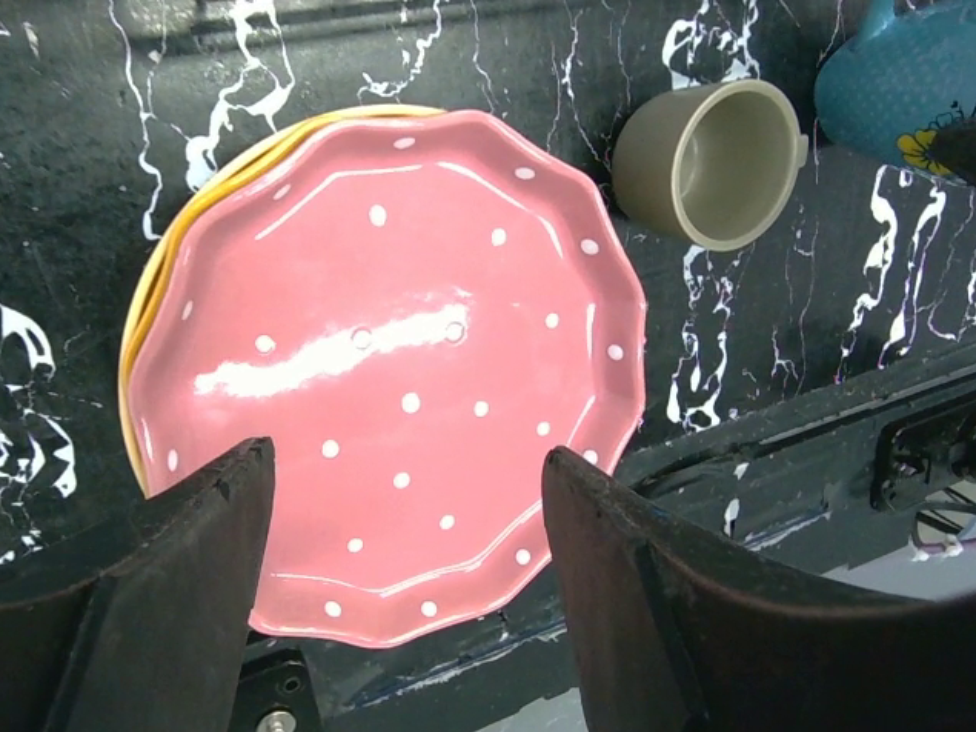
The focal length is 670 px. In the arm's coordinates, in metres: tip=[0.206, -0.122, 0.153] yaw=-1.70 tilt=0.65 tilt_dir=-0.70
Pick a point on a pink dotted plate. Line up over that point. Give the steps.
Pink dotted plate: pixel (397, 326)
Where the gripper would land: (310, 345)
Error right in the picture ≈ 0.033 m
Error up in the picture ≈ 0.003 m
Picture right, in the arm's axes = (cos(yaw), sin(yaw)) = (cos(-1.70), sin(-1.70)) = (-0.129, -0.992)
Picture up, in the arm's axes = (-sin(yaw), cos(yaw)) = (0.992, -0.129)
Move = error right × picture right + error up × picture up = 0.033 × (-0.129, -0.992) + 0.003 × (0.992, -0.129) = (-0.001, -0.033) m
Goal = tip + move = (0.206, -0.122) + (-0.001, -0.033) = (0.205, -0.155) m
Distance to move = √((-0.001)² + (-0.033)²) = 0.033 m
Already lined up (within 0.02 m)? 0.033 ≥ 0.02, so no
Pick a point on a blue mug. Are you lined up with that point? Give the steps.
Blue mug: pixel (936, 65)
Where the gripper would land: (310, 345)
Error right in the picture ≈ 0.253 m
Error up in the picture ≈ 0.095 m
Picture right, in the arm's axes = (cos(yaw), sin(yaw)) = (cos(-1.70), sin(-1.70)) = (-0.129, -0.992)
Picture up, in the arm's axes = (-sin(yaw), cos(yaw)) = (0.992, -0.129)
Move = error right × picture right + error up × picture up = 0.253 × (-0.129, -0.992) + 0.095 × (0.992, -0.129) = (0.062, -0.263) m
Goal = tip + move = (0.206, -0.122) + (0.062, -0.263) = (0.268, -0.385) m
Distance to move = √(0.062² + (-0.263)²) = 0.270 m
Lined up (within 0.02 m)? 0.270 ≥ 0.02, so no
